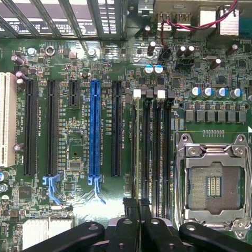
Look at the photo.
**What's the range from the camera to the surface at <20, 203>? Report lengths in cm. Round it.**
20 centimetres

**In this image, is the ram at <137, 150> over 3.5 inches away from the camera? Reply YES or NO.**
YES

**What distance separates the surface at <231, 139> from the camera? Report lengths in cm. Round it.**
20 centimetres

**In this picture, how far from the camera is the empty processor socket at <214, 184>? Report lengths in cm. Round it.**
20 centimetres

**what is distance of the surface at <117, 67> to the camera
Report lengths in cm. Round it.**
21 centimetres

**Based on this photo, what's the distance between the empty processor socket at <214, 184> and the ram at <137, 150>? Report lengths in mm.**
83 millimetres

